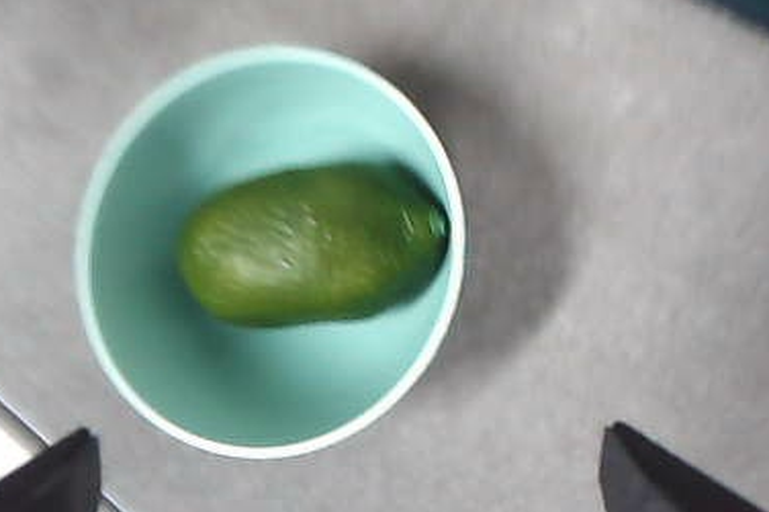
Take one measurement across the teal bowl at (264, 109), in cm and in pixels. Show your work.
True span ≈ 12.0 cm
Edges: (249, 457), (290, 48)
Span in pixels = √((290 − 249)² + (457 − 48)²) = 411 px
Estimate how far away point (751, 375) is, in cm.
27.5
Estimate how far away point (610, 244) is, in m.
0.293
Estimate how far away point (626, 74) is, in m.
0.299
